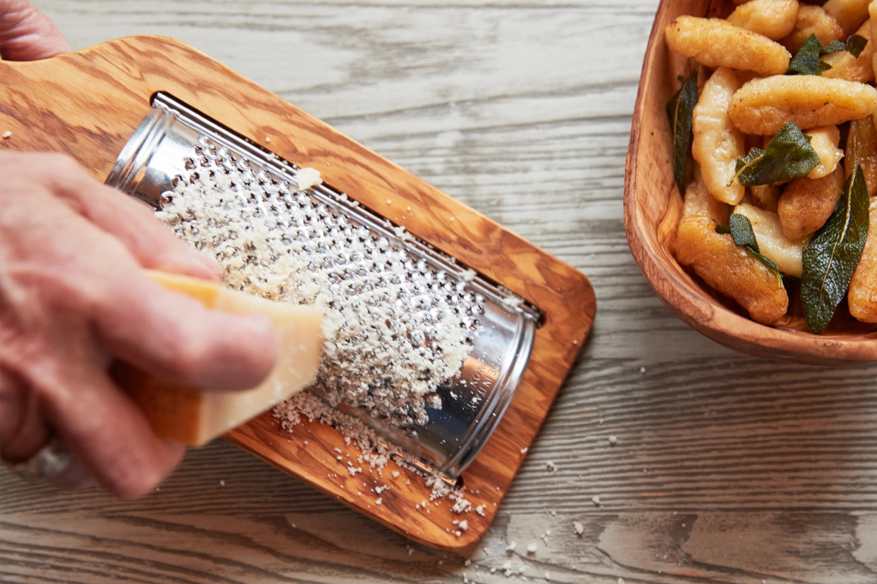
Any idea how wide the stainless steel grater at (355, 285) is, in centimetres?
7.5 cm
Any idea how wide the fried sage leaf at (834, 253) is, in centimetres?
1.9 cm
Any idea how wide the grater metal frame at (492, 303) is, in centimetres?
7.3 cm
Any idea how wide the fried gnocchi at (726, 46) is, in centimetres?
1.6 cm
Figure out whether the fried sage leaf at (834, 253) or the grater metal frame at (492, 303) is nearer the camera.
the fried sage leaf
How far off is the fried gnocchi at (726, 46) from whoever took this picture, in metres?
0.325 m
